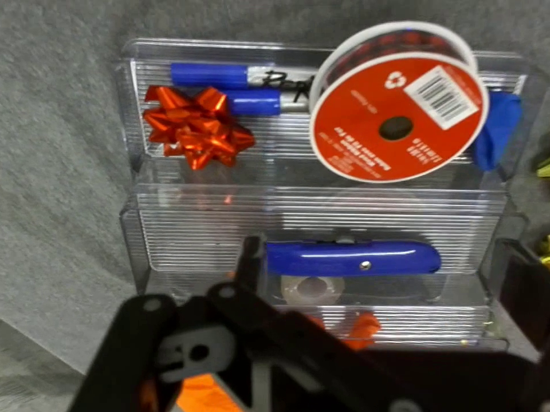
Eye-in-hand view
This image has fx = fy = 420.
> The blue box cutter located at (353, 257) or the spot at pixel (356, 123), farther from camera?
the blue box cutter located at (353, 257)
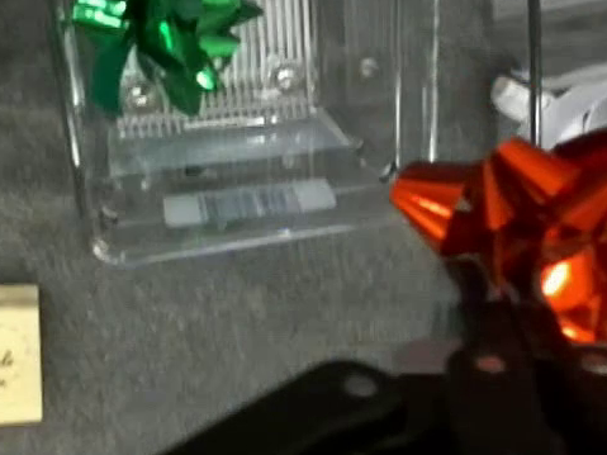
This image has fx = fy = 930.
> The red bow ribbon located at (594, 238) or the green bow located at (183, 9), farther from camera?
the green bow
